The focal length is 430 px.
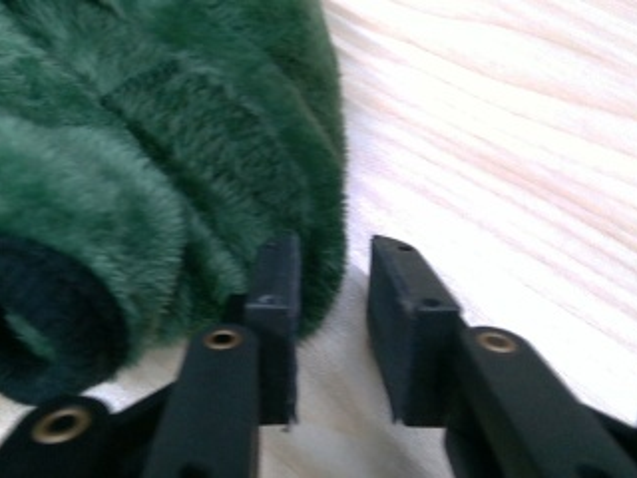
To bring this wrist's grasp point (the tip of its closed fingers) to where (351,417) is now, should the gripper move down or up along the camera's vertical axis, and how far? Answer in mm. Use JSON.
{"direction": "down", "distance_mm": 36}

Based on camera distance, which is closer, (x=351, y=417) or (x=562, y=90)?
(x=351, y=417)

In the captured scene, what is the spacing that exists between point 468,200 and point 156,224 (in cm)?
8.6

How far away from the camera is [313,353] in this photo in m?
0.110

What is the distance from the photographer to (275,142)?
94 mm

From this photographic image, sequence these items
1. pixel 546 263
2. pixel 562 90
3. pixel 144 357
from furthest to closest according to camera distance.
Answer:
pixel 562 90 > pixel 546 263 > pixel 144 357

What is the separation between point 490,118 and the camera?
13.5 cm

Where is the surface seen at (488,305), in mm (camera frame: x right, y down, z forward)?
(44, 17, 115)

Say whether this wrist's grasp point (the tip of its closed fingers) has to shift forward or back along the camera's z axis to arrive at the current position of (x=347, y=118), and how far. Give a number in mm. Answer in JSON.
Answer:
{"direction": "forward", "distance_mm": 22}

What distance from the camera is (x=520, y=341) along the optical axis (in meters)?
0.068

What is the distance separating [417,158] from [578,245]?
0.049m

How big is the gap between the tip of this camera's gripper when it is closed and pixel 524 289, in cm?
5.3

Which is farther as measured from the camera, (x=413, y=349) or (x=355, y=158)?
(x=355, y=158)

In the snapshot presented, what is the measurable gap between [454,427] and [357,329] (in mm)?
41

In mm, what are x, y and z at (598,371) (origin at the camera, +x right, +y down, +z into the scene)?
(68, 32, 110)

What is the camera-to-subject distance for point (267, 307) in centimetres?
6.9

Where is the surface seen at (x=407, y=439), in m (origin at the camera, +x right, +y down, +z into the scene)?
(0.021, 0.047, 0.103)

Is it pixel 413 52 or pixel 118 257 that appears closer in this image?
pixel 118 257

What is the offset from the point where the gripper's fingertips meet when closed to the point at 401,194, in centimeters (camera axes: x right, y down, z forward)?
(2.2, -1.9, 1.3)

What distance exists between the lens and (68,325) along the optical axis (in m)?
0.068

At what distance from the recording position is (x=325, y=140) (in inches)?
3.84

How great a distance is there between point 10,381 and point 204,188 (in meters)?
0.052

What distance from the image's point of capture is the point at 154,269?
0.259 feet

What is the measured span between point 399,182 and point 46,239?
9.1cm

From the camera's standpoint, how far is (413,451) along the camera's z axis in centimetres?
10.3

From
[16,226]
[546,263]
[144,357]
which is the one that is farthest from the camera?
[546,263]

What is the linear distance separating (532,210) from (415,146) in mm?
37
